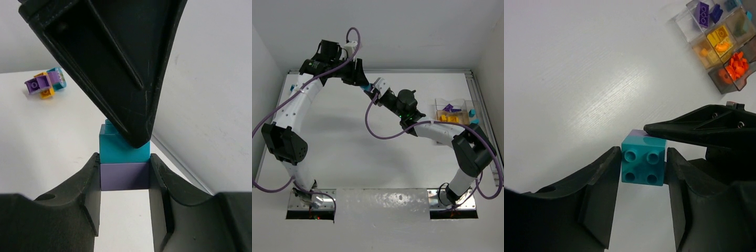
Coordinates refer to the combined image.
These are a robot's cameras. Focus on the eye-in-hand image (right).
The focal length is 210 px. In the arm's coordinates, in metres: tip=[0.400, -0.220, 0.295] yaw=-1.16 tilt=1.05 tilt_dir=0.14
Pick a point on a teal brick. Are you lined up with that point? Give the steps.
Teal brick: pixel (643, 165)
Where the gripper would land if lowered vertically: (643, 151)
Gap right in the image ≈ 0.000 m
Gap up in the image ≈ -0.010 m
Image right, in the arm's axes = (cos(yaw), sin(yaw)) = (cos(-1.16), sin(-1.16)) = (0.399, -0.917)
Image up, in the arm's axes = (-sin(yaw), cos(yaw)) = (0.917, 0.399)
Move = gap right · image right + gap up · image up = 0.000 · (0.399, -0.917) + (-0.010) · (0.917, 0.399) = (-0.009, -0.004) m
New position = tip + move = (0.400, -0.220) + (-0.009, -0.004) = (0.391, -0.224) m
Length of the move = √((-0.009)² + (-0.004)²) = 0.010 m
Lined up (within 0.02 m)? 0.010 < 0.02, so yes
